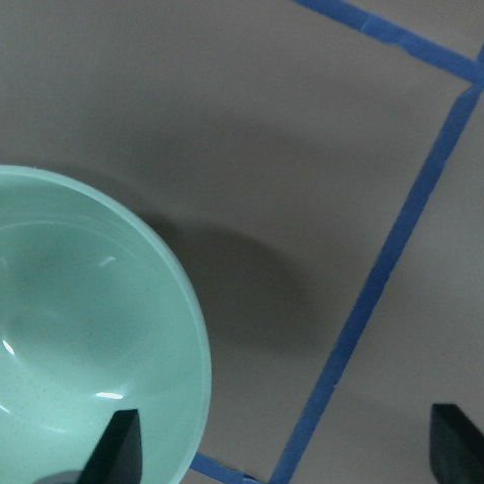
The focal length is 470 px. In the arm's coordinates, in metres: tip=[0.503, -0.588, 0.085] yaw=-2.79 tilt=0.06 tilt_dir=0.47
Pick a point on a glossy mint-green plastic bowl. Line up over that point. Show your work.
Glossy mint-green plastic bowl: at (59, 319)
Where the gripper would land: (279, 345)
Offset right in the image: about -0.106 m
Offset up in the image: about 0.015 m
Image right, in the arm's axes = (cos(yaw), sin(yaw)) = (cos(-2.79), sin(-2.79)) = (-0.939, -0.344)
Image up, in the arm's axes = (-sin(yaw), cos(yaw)) = (0.344, -0.939)
Move = offset right * image right + offset up * image up = -0.106 * (-0.939, -0.344) + 0.015 * (0.344, -0.939) = (0.105, 0.022) m
Target = tip + move = (0.503, -0.588) + (0.105, 0.022) = (0.608, -0.566) m
Length of the move = sqrt(0.105^2 + 0.022^2) = 0.107 m
Already lined up (within 0.02 m)? 0.107 >= 0.02, so no
